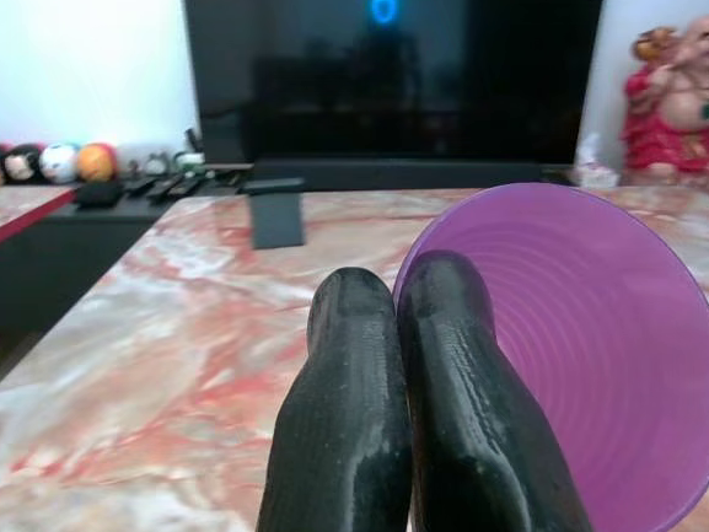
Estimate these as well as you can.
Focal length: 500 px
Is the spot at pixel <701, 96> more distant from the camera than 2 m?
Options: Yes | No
No
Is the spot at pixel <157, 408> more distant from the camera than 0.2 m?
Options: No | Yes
Yes
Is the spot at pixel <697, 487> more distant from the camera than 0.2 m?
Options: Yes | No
No
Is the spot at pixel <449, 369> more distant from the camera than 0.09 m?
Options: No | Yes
No
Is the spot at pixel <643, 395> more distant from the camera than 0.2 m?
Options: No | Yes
No
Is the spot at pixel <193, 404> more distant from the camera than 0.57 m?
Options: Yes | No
No
